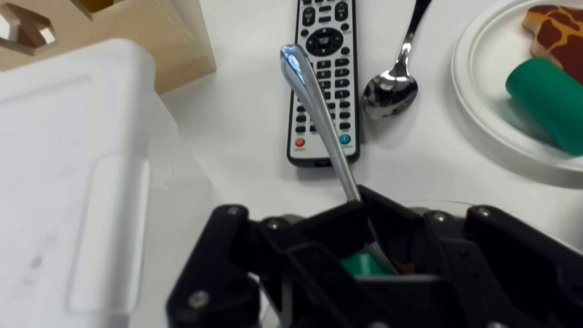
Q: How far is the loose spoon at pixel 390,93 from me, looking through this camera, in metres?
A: 0.232 metres.
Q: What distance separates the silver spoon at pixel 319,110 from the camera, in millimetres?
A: 163 millimetres.
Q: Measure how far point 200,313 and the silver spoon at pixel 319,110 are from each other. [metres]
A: 0.111 metres.
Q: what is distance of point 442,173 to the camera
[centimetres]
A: 21.8 centimetres.
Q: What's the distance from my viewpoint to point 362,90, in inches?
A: 10.2 inches.
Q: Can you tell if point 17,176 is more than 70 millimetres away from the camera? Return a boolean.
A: True
